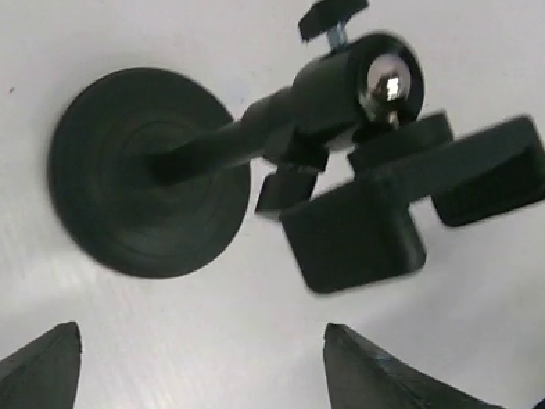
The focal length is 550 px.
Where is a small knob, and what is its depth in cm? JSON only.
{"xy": [329, 15], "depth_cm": 14.8}
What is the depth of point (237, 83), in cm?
31.8
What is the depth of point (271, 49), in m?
0.33
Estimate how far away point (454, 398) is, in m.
0.09
